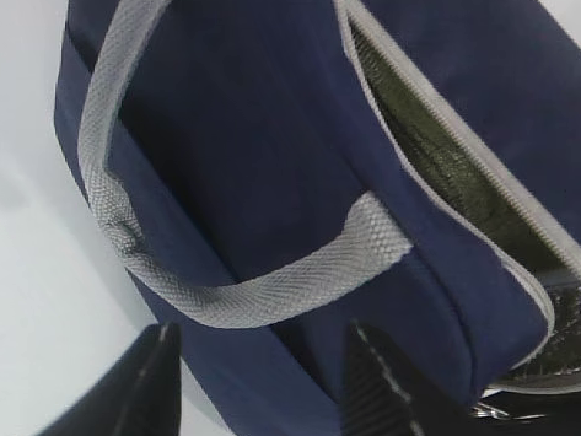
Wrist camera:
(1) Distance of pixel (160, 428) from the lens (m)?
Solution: Approximately 0.098 meters.
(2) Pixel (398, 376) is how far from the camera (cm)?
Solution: 9.6 centimeters, roughly.
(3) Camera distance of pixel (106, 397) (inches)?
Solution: I'd estimate 3.4 inches.
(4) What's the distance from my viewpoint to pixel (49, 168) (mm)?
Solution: It's roughly 342 millimeters from the lens.
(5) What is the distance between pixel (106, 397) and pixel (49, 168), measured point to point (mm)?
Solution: My estimate is 284 millimeters.
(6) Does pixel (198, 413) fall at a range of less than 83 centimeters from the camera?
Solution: Yes.
